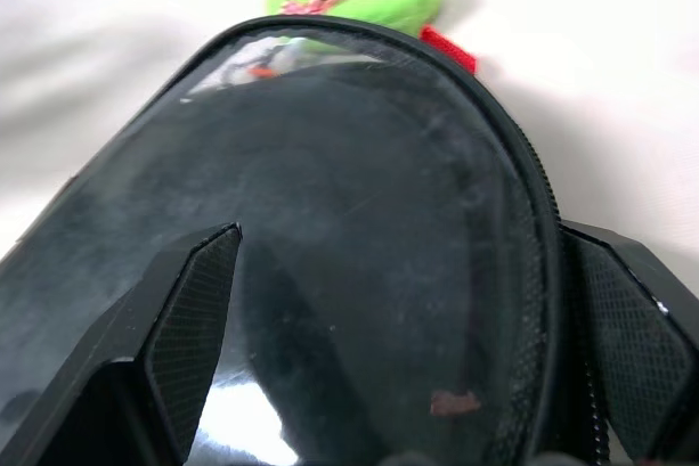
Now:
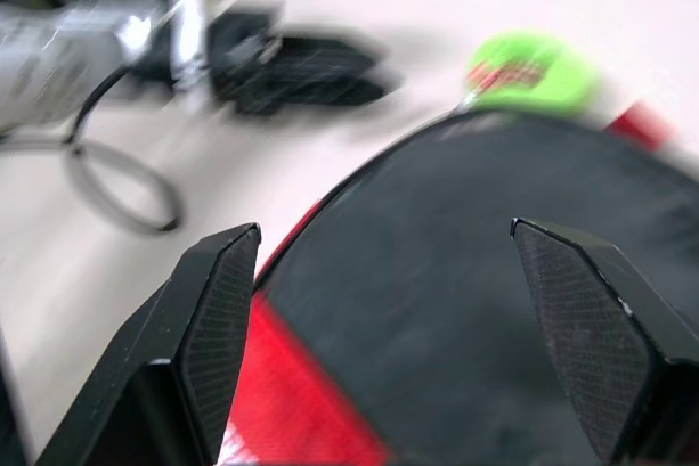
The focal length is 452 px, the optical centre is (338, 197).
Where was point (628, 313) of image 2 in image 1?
on the gripper
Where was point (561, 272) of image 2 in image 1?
on the gripper
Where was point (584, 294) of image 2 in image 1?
on the gripper
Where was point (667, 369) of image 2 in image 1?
on the gripper
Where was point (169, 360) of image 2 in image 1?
on the gripper
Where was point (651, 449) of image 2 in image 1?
on the gripper
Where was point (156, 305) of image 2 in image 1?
on the gripper
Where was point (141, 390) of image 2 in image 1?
on the gripper
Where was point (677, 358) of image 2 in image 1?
on the gripper
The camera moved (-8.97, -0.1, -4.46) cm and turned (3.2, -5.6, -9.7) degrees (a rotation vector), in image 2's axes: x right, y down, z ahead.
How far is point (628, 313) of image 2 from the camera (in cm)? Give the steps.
Match in image 1: it moves with the camera, so can't triangulate
Depth by eye ≈ 6.6 cm
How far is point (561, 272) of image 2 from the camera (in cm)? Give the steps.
Match in image 1: it moves with the camera, so can't triangulate
Depth by eye ≈ 8.4 cm
